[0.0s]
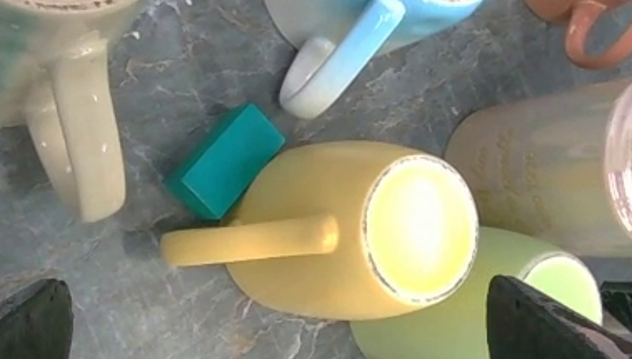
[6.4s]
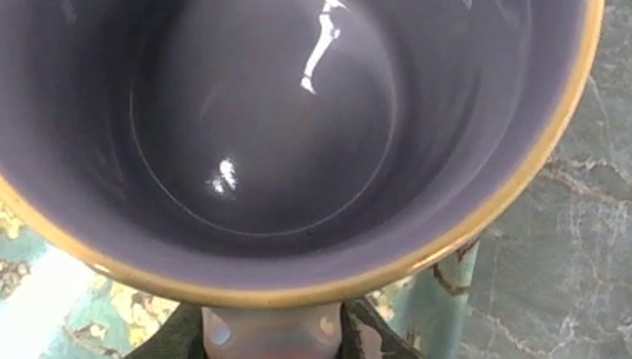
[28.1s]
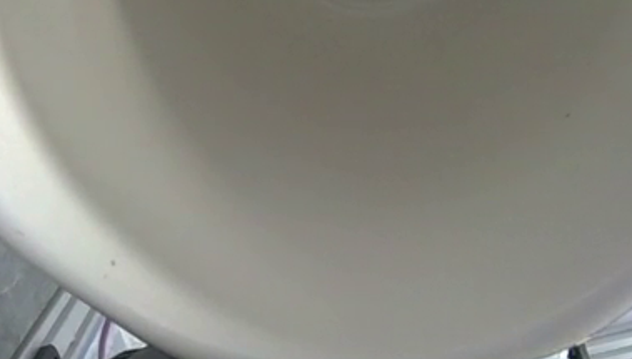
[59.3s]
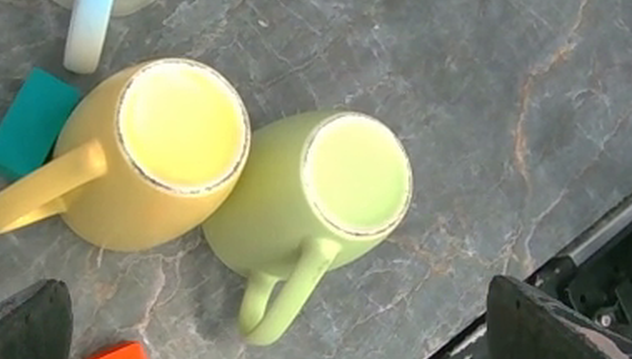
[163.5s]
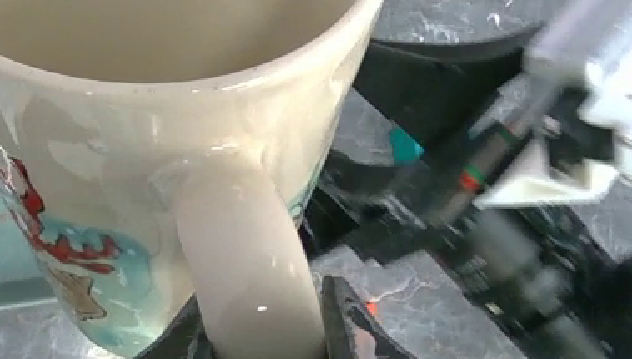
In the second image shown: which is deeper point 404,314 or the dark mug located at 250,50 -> point 404,314
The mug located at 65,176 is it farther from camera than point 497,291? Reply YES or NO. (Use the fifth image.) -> NO
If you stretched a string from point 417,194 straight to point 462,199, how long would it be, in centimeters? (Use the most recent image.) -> 1.7 centimetres
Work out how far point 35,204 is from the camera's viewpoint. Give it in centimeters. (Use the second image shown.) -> 8.5 centimetres
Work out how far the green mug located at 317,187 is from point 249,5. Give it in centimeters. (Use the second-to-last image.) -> 16.3 centimetres
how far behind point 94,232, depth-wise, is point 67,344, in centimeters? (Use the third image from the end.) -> 58.3 centimetres
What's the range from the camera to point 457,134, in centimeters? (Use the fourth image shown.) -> 48.1 centimetres
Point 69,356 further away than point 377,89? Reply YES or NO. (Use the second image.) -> YES
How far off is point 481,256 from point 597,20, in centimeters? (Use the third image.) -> 3.4 centimetres
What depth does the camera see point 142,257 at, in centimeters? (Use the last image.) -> 14.9 centimetres
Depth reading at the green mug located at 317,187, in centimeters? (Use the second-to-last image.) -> 30.9 centimetres
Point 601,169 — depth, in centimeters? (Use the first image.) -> 31.8 centimetres
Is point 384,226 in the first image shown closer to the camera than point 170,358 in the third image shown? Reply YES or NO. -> NO
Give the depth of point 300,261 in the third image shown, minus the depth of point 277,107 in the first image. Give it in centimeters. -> -27.2 centimetres
